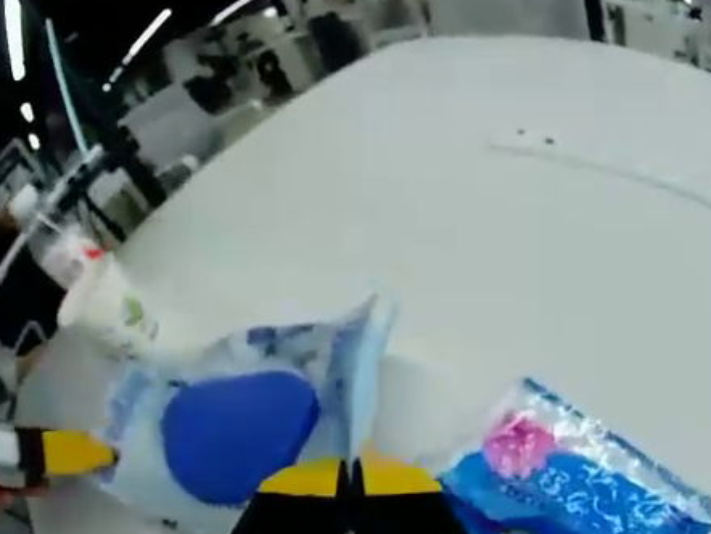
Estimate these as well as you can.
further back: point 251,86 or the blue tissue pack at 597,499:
point 251,86
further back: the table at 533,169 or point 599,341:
the table at 533,169
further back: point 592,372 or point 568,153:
point 568,153
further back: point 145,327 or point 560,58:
point 560,58
